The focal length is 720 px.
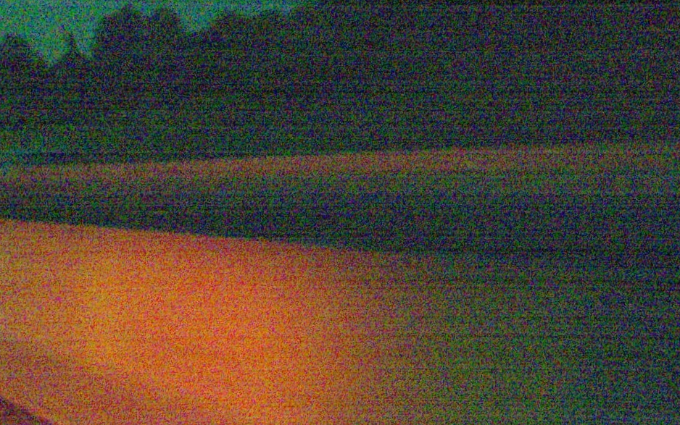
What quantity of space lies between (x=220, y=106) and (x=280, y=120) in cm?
1187

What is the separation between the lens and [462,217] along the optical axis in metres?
4.67

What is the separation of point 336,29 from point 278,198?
2663 inches

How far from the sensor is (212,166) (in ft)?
23.0

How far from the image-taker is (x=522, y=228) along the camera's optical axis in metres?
4.32

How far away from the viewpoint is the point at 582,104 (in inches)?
1181

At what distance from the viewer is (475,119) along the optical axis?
3380cm

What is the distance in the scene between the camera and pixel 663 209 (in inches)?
145

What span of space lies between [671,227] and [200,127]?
2135 inches

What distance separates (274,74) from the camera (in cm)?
5174

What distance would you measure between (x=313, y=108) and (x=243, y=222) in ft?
138

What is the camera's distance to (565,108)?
30.3 meters

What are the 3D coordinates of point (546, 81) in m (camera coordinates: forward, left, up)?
(33.75, -9.95, 6.15)

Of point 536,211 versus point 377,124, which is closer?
point 536,211

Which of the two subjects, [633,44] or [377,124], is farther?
[377,124]

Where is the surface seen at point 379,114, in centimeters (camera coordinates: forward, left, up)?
(4038, -226, 534)

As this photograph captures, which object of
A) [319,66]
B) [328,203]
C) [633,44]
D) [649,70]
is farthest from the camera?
[319,66]

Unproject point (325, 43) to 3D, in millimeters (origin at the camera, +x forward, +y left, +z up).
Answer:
(50376, 938, 11481)

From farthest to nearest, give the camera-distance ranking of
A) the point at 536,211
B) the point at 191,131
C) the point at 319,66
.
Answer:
the point at 191,131
the point at 319,66
the point at 536,211

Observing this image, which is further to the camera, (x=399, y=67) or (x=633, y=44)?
(x=399, y=67)

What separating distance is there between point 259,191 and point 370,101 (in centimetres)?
3745

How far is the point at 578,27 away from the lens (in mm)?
36366

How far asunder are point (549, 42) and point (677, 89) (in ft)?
38.1
